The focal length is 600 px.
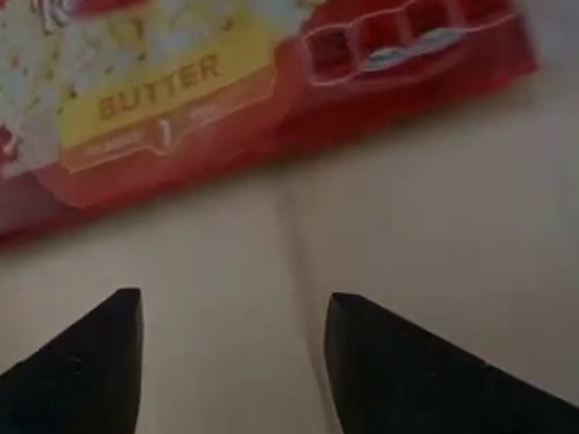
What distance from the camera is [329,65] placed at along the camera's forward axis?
0.422 feet

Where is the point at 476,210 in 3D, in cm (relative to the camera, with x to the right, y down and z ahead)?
(3.7, -0.1, 12.8)

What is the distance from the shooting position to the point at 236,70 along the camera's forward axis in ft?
0.445

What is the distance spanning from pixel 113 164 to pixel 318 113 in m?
0.052

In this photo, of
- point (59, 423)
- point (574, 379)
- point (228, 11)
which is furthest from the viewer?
point (228, 11)

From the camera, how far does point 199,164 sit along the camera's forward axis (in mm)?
135

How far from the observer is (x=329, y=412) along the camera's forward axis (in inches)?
5.01

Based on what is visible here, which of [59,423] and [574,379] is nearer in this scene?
[59,423]

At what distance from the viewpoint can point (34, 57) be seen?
15.7 cm

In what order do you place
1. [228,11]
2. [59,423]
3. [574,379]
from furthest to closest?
[228,11] > [574,379] > [59,423]

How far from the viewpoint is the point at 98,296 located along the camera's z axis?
0.499ft

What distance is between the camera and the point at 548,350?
0.388 ft

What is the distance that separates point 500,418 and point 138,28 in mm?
122

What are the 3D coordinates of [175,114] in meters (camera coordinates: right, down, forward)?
(-0.027, -0.024, 0.139)

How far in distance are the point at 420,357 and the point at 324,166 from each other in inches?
2.62

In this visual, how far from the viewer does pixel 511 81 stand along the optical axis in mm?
118

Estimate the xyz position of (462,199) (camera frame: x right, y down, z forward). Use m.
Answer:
(0.034, -0.004, 0.129)

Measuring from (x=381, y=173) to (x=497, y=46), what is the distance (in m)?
0.033

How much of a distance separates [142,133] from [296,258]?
0.048 m

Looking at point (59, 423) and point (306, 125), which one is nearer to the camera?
point (59, 423)

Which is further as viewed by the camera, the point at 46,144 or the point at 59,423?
the point at 46,144

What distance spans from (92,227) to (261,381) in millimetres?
63

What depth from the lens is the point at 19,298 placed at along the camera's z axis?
0.161 metres
